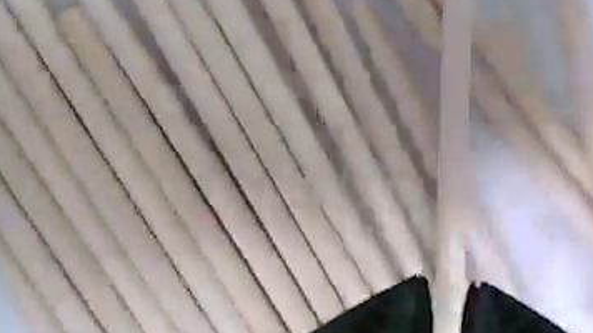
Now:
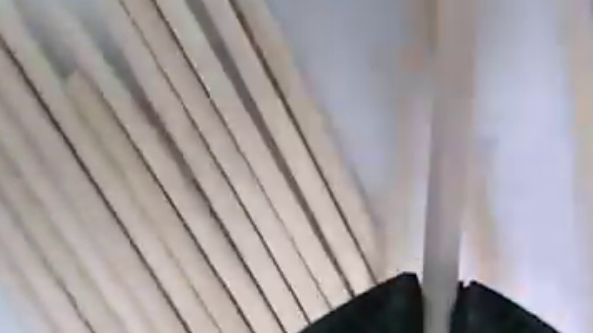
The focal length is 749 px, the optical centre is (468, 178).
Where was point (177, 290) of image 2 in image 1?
[193, 266]
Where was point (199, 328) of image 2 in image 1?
[219, 311]
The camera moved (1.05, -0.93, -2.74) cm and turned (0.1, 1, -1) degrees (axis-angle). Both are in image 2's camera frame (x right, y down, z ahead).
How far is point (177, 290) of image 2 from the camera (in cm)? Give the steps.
In image 1: (193, 266)
Lens distortion: small
Without the rotation = (193, 266) rotated by (-0.1, -1, 1) degrees = (176, 263)
Shift in y = 263 - 290 = -27 px
Pixels from centre = 263 - 178 = 85 px
Depth = (focal length * move down - pixels from centre * move ahead) / shift = (749 * (-0.93) - 85 * (-2.74)) / (-27) = (-696.57 - (-232.9)) / (-27) = -463.67 / (-27) = 17.2 cm
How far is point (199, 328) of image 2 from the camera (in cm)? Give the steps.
In image 1: (219, 311)
Lens distortion: small
Without the rotation = (219, 311) rotated by (-0.1, -1, 1) degrees = (202, 309)
Shift in y = 309 - 328 = -19 px
Pixels from centre = 309 - 178 = 131 px
Depth = (focal length * move down - pixels from centre * move ahead) / shift = (749 * (-0.93) - 131 * (-2.74)) / (-19) = (-696.57 - (-358.94)) / (-19) = -337.63 / (-19) = 17.8 cm
